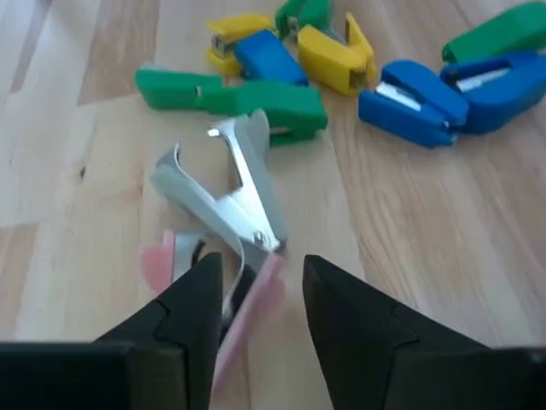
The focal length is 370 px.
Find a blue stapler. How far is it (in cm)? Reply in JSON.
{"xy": [505, 82], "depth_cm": 14.0}
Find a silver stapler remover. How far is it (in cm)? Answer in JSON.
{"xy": [242, 216], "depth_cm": 13.6}
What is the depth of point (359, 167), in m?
0.154
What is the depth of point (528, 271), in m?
0.120
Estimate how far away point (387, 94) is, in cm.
15.2
